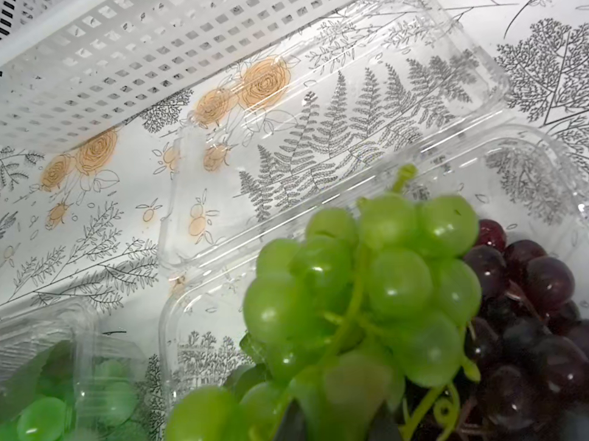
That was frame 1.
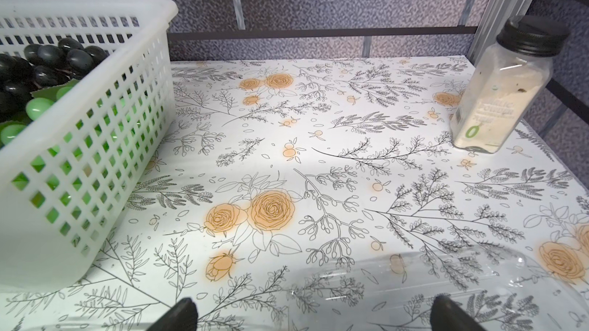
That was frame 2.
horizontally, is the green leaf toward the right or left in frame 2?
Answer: left
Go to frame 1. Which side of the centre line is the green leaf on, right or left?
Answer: left
